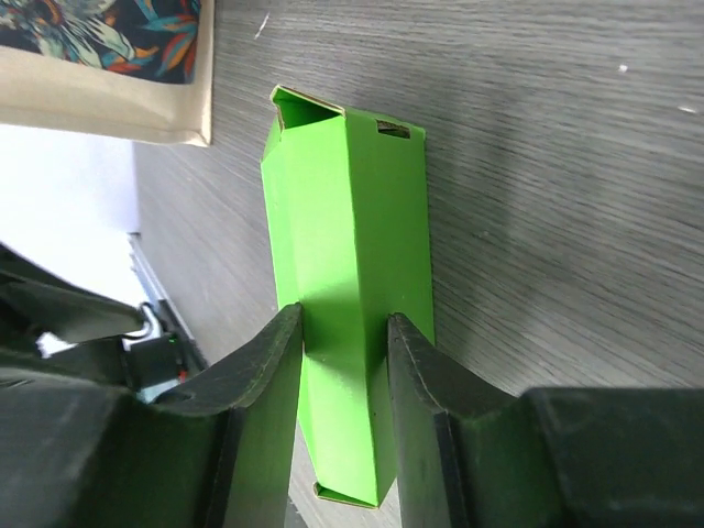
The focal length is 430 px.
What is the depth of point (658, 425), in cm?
3.3
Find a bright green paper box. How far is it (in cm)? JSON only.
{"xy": [343, 169], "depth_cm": 12.5}
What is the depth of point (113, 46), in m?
0.296
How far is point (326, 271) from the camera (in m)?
0.135
